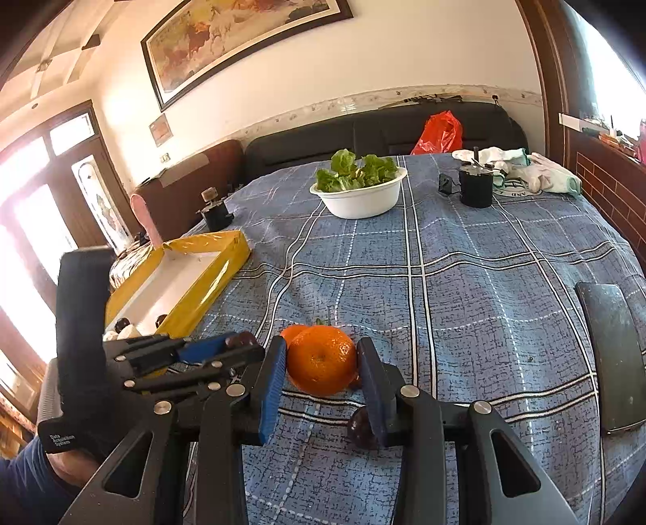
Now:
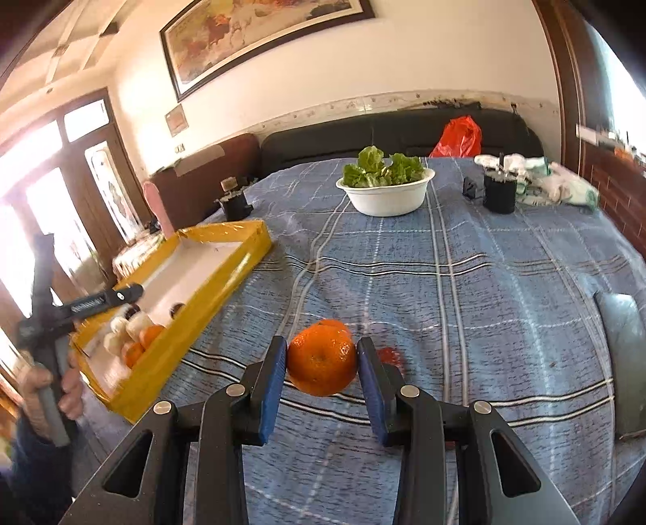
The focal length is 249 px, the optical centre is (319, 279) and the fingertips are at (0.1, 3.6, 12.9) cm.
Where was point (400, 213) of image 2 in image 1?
[373, 214]
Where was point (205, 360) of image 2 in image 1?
[189, 367]
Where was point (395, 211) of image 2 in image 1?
[368, 212]
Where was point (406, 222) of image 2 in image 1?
[380, 223]
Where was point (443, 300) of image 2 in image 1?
[413, 302]
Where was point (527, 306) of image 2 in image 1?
[503, 301]
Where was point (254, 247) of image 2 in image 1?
[233, 256]
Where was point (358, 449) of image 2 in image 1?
[329, 448]
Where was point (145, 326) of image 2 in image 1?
[134, 338]
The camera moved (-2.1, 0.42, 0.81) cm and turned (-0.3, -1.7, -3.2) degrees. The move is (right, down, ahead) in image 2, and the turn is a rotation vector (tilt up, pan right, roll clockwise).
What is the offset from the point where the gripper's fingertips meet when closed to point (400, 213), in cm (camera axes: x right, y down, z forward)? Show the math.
Same point in image 1: (373, 214)
Lens distortion: too large to triangulate
Estimated depth ≈ 32.7 cm
Right of the camera ≈ 11.4 cm
Down from the camera ≈ -9.3 cm
Offset = (right, down, depth) - fingertips = (11.4, -9.3, 32.7) - (0.1, 3.6, 12.9) = (11.3, -12.9, 19.8) cm
Would the fingertips close on that exact spot? no
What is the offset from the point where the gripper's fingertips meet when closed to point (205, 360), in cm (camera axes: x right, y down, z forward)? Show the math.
Same point in image 1: (189, 367)
Lens distortion: too large to triangulate
Estimated depth ≈ 22.1 cm
Right of the camera ≈ -11.3 cm
Down from the camera ≈ 8.1 cm
Offset = (right, down, depth) - fingertips = (-11.3, 8.1, 22.1) - (0.1, 3.6, 12.9) = (-11.4, 4.5, 9.2) cm
Would the fingertips close on that exact spot? no
